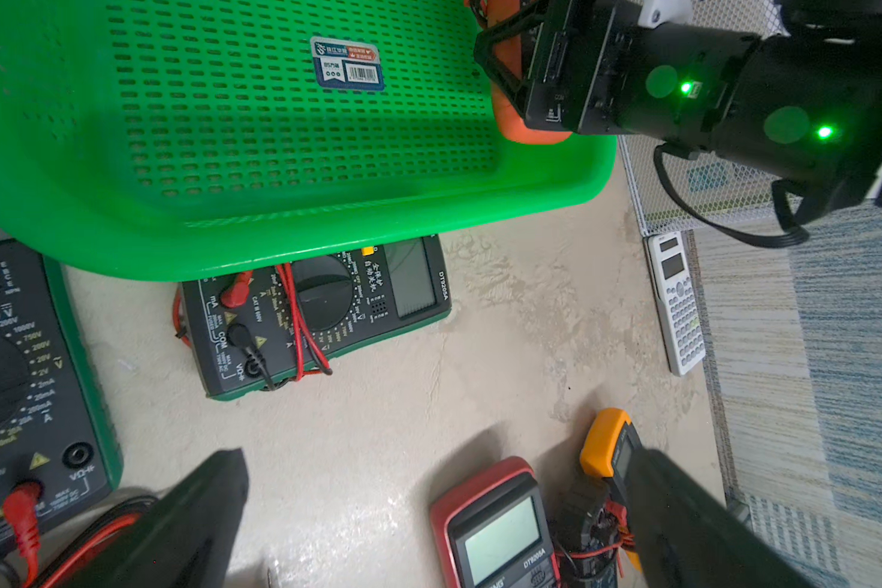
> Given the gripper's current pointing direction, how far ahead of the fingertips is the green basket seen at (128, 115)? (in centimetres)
The green basket seen at (128, 115): 16 centimetres.
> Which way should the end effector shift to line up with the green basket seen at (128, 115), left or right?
It's left for the green basket seen at (128, 115).
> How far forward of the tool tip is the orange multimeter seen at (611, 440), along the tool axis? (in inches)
Approximately 8 inches.
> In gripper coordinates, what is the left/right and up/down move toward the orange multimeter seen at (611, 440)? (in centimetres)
The gripper should go 16 centimetres right and 24 centimetres down.
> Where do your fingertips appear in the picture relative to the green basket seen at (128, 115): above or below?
In the picture, the fingertips are below the green basket seen at (128, 115).
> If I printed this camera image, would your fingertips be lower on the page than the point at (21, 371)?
Yes.
